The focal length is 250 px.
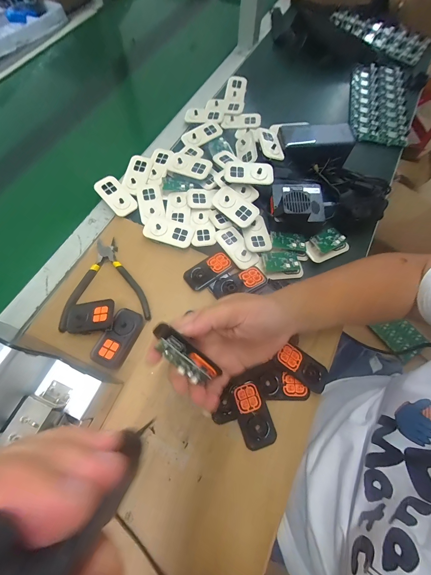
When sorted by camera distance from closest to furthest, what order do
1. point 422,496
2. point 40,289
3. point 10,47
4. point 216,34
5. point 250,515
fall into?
point 422,496
point 250,515
point 40,289
point 10,47
point 216,34

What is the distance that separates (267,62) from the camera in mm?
654

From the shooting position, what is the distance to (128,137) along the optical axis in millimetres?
1071

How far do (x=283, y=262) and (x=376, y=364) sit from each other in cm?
26.5

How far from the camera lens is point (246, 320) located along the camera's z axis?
0.230 meters

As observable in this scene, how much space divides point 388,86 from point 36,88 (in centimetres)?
91.7

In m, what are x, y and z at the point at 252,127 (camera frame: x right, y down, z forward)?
(0.071, -0.312, 0.491)

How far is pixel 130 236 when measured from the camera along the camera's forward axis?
15.75 inches

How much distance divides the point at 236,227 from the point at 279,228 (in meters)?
0.072

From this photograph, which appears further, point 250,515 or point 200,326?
point 250,515

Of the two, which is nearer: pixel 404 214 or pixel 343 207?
pixel 343 207

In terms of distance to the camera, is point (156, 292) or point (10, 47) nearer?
point (156, 292)

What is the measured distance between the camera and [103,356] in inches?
12.43

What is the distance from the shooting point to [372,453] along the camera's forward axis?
26.7cm

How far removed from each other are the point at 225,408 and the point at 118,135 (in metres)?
1.143

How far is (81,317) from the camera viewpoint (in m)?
0.337

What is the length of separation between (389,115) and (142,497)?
77.1cm

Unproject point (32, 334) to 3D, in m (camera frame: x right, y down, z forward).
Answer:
(-0.247, 0.063, 0.342)

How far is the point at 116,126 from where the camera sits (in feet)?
3.342

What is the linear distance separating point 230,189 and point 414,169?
1.292 meters

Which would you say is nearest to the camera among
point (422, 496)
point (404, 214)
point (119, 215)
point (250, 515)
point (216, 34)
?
point (422, 496)

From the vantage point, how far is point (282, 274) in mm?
384

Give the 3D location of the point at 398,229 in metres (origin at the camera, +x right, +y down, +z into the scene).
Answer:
(0.601, -0.191, 0.828)
